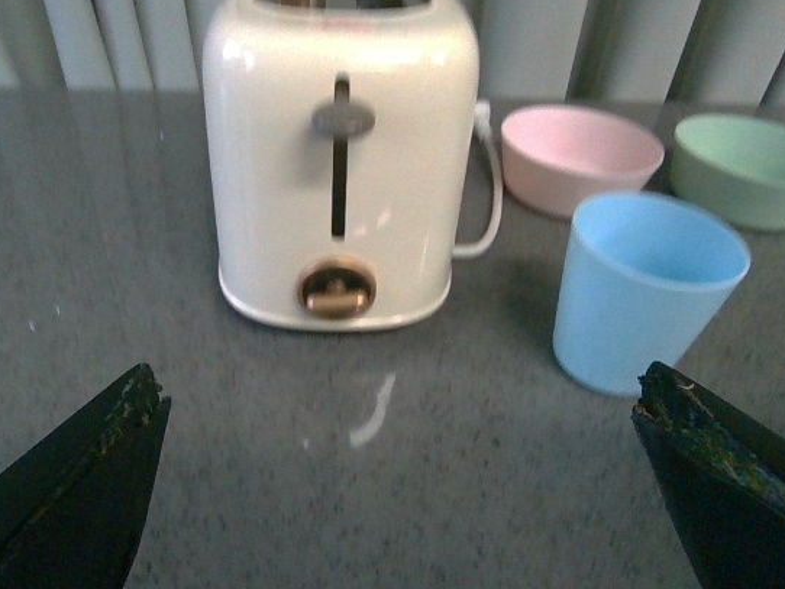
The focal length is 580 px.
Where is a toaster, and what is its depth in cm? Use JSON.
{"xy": [341, 100], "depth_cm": 22.5}
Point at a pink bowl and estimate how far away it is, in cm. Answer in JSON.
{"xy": [565, 154], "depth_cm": 48.3}
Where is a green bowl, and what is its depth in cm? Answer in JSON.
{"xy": [723, 180], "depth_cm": 40.1}
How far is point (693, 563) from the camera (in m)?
0.086
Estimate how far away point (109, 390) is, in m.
0.088
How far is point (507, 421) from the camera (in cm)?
27.3
